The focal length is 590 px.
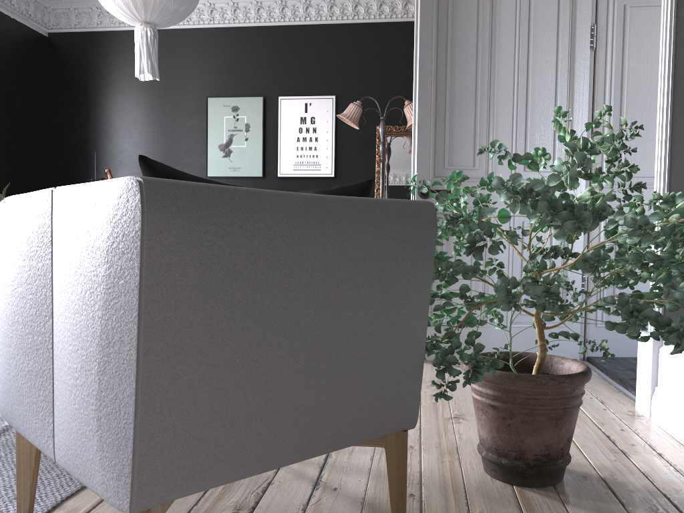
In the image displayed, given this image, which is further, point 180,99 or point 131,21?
point 180,99

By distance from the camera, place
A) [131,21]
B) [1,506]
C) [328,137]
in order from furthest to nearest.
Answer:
[328,137], [131,21], [1,506]

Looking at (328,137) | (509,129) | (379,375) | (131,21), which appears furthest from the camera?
(328,137)

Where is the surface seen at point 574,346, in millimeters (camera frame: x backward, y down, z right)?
(-3591, 473, 1411)

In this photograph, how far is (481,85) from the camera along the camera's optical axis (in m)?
3.45

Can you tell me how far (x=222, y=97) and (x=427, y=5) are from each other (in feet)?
16.6

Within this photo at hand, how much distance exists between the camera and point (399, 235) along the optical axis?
1.27 meters

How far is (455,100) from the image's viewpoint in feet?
11.3

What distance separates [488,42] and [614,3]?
0.82 metres

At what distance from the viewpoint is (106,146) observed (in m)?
8.22

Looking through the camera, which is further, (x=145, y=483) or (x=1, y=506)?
(x=1, y=506)

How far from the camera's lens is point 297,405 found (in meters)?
1.13

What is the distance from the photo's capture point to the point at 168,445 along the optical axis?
97cm

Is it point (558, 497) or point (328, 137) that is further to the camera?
point (328, 137)

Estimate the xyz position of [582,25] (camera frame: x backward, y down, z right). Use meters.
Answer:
(-3.49, -1.44, 1.42)

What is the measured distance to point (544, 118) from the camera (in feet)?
11.5

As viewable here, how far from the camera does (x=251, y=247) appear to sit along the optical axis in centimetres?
101

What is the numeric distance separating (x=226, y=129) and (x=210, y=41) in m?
1.20

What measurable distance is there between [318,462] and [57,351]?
0.99 meters

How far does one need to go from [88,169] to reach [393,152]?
426 centimetres

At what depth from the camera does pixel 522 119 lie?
3495mm

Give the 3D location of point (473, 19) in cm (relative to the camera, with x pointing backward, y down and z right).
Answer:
(-343, -144, 76)

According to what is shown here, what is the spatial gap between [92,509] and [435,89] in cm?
277
